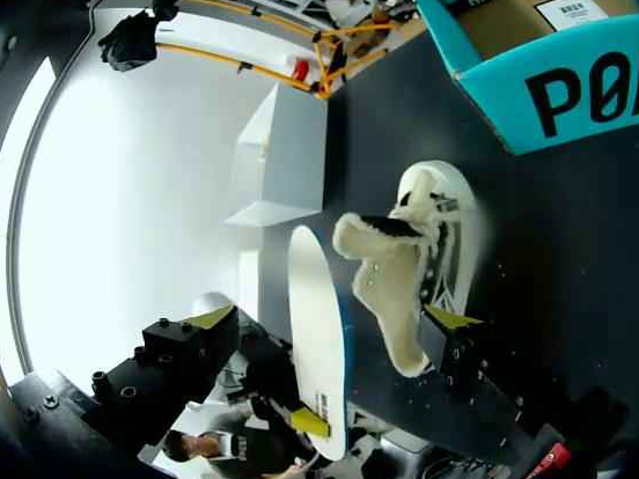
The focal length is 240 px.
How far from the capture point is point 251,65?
3.706 ft

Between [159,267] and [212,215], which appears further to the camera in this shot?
[212,215]

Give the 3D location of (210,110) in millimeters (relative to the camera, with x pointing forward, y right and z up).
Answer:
(1494, -821, 933)

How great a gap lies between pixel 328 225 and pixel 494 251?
33.5 cm

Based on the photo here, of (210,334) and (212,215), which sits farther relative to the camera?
(212,215)

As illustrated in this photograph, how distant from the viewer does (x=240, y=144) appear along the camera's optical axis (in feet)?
2.533

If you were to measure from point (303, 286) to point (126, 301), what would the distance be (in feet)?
5.408

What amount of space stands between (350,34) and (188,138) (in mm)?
1607

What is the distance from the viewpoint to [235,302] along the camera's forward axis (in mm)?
1617

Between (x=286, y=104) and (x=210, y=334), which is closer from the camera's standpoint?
(x=210, y=334)

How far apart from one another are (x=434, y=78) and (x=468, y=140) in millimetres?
130

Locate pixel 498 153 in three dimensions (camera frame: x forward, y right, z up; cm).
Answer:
(21.3, 20.5, 9.7)

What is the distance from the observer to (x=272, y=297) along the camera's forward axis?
0.732 meters

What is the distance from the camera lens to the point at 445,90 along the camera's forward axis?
27.1cm

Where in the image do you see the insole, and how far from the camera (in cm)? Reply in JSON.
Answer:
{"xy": [313, 321], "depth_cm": 19.6}

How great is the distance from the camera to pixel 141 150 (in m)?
1.252

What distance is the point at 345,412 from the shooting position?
0.549ft

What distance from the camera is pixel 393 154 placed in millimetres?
362
